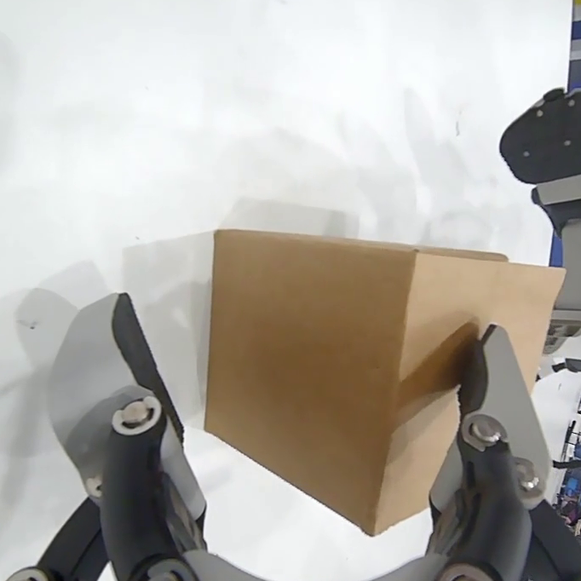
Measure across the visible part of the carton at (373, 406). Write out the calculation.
Physical span: about 8.3 cm
Endpoints: (362, 529), (390, 243)
Apparent span = sqrt((390 - 362)^2 + (529 - 243)^2) = 287 px
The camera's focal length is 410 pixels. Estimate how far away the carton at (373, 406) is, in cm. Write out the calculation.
Depth = focal length * physical span / apparent span = 410 * 8.3 / 287 = 11.9 cm
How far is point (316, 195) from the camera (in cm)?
18.5
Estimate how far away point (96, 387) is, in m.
0.083
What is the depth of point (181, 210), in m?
0.137
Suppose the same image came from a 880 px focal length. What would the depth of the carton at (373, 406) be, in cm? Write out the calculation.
Depth = focal length * physical span / apparent span = 880 * 8.3 / 287 = 25.4 cm
